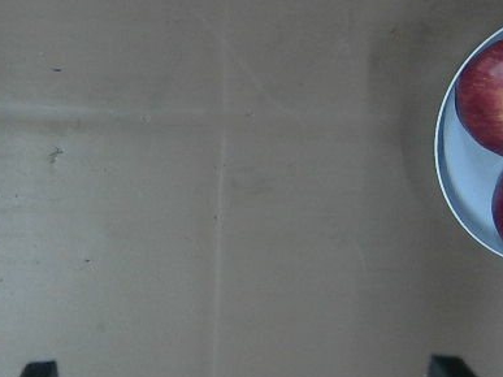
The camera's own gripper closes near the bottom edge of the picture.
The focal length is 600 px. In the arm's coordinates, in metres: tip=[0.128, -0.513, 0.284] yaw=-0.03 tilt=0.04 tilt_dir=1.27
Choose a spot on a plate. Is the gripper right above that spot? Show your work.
Plate: at (459, 176)
Where the gripper would land: (210, 211)
Error right in the picture ≈ 0.177 m
Error up in the picture ≈ 0.023 m
Picture right, in the arm's axes = (cos(yaw), sin(yaw)) = (cos(-0.03), sin(-0.03)) = (1.000, -0.030)
Picture up, in the arm's axes = (-sin(yaw), cos(yaw)) = (0.030, 1.000)
Move = error right × picture right + error up × picture up = 0.177 × (1.000, -0.030) + 0.023 × (0.030, 1.000) = (0.178, 0.018) m
New position = tip + move = (0.128, -0.513) + (0.178, 0.018) = (0.306, -0.495) m
Length of the move = √(0.178² + 0.018²) = 0.179 m
Lined up (within 0.02 m)? 0.179 ≥ 0.02, so no
